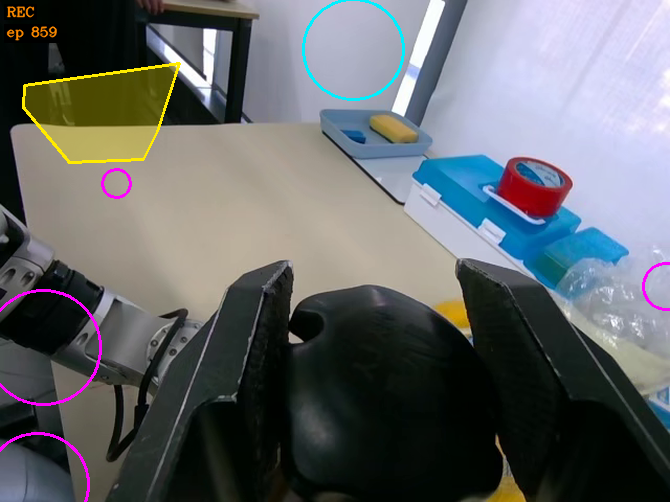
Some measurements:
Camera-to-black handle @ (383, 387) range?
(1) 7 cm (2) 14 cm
1

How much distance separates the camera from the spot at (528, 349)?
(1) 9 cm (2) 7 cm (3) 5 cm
2

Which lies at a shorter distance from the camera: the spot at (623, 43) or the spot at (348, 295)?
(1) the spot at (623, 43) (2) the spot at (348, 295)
2

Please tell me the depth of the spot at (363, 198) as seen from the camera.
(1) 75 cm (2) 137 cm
1

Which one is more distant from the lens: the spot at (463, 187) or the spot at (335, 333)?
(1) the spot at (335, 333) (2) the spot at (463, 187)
2

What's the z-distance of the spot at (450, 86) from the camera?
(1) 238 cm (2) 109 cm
2

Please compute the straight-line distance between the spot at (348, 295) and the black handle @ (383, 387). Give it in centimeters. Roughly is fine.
2 cm

